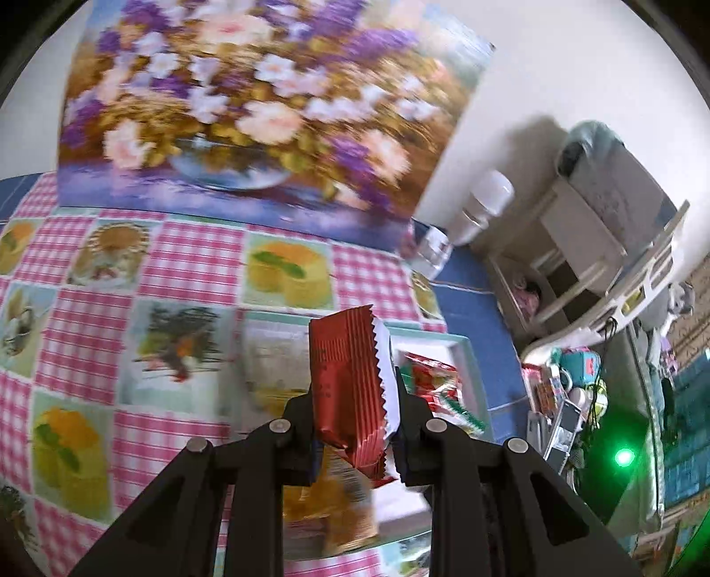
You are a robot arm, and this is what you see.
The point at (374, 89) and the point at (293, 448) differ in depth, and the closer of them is the point at (293, 448).
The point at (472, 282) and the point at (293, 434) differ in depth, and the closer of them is the point at (293, 434).
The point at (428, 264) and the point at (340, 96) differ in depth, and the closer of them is the point at (340, 96).
